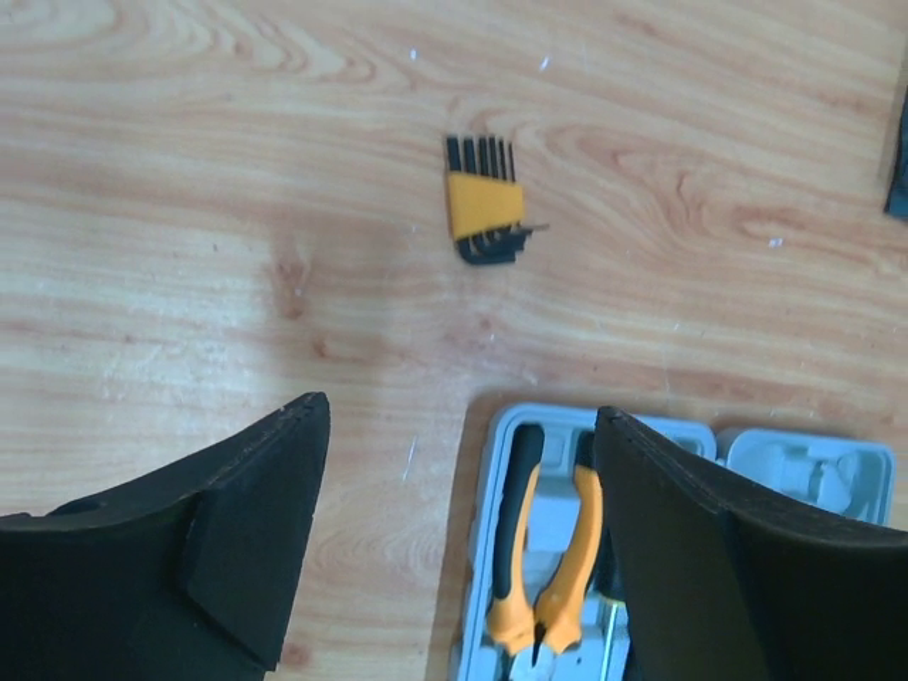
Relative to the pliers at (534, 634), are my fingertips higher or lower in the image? In the image, the fingertips appear higher than the pliers at (534, 634).
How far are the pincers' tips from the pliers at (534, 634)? The gap is 166 millimetres.
